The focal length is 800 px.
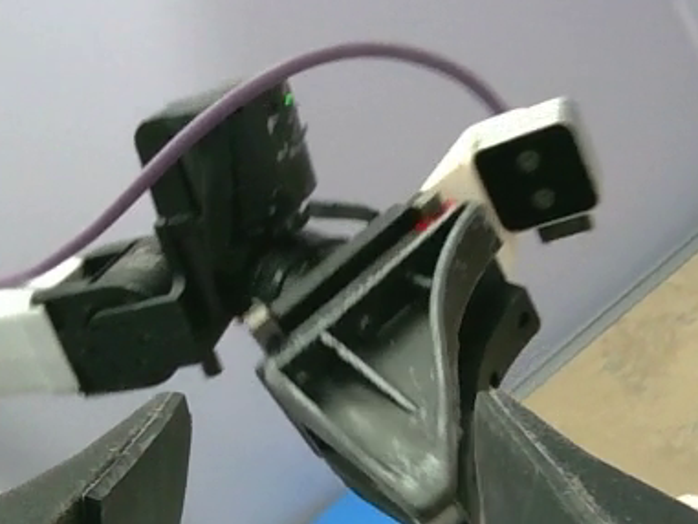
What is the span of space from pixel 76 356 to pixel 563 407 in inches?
19.19

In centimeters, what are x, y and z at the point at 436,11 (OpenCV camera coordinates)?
(8.8, -25.0, 82.2)

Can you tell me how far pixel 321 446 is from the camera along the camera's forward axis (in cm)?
26.2

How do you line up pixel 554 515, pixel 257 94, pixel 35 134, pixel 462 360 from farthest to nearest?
1. pixel 35 134
2. pixel 257 94
3. pixel 462 360
4. pixel 554 515

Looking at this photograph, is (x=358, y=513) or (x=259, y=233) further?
(x=358, y=513)

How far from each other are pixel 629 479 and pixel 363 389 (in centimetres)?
16.2

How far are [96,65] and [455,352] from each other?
0.581m

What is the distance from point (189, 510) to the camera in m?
0.799

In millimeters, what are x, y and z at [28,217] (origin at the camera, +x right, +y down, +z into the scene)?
(-294, -40, 728)

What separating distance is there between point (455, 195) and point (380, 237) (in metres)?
0.040

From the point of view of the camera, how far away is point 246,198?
1.103ft

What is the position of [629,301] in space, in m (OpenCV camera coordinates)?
(0.300, 0.043, 0.854)

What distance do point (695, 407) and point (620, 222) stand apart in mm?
329

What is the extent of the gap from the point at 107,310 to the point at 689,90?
76.8 cm

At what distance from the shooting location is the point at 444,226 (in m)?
0.290

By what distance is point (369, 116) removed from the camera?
31.91 inches

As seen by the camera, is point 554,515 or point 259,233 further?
point 259,233

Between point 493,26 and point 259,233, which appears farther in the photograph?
point 493,26

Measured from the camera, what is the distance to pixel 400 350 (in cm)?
26.5

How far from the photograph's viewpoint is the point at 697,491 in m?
0.542

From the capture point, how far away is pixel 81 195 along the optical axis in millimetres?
739

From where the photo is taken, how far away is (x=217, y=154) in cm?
32.4

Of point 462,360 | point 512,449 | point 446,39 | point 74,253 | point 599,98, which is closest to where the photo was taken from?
point 512,449
